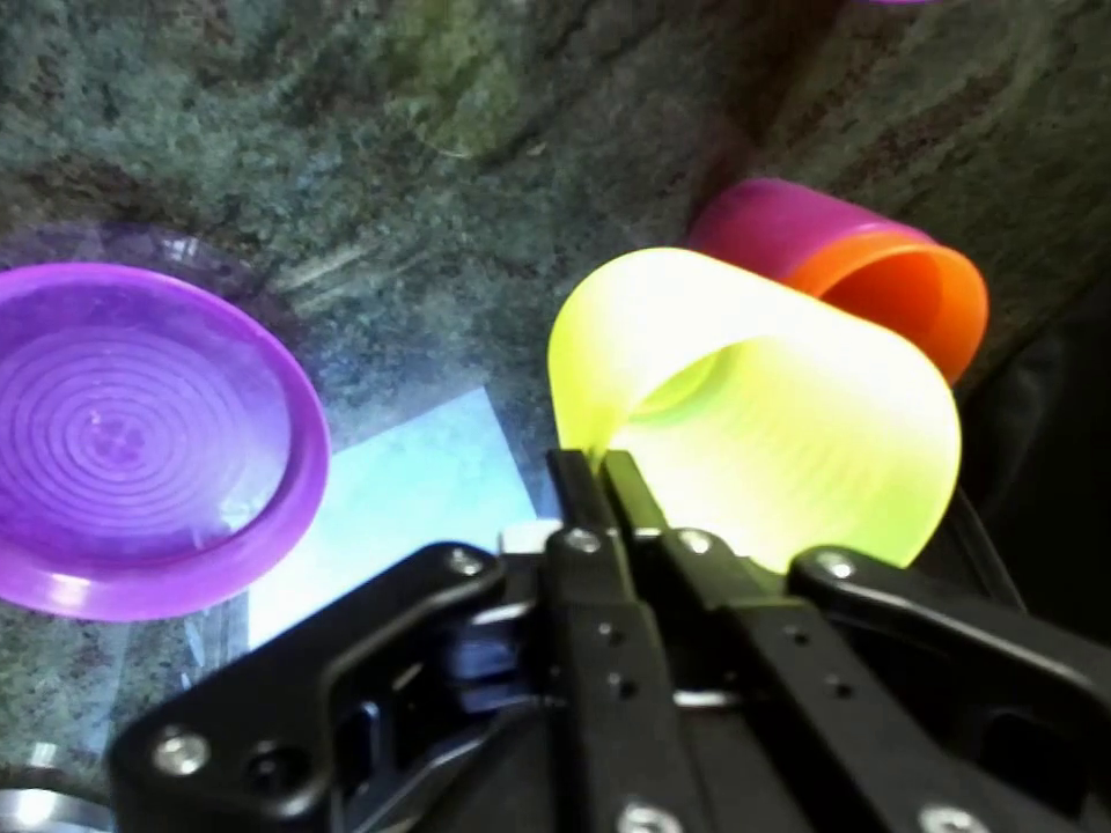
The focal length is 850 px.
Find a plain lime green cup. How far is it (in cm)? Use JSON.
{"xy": [777, 408], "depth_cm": 21.6}
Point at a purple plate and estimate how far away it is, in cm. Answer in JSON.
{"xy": [97, 426], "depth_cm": 37.1}
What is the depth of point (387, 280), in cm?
36.0
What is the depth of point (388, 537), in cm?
44.0
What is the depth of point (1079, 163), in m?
0.384
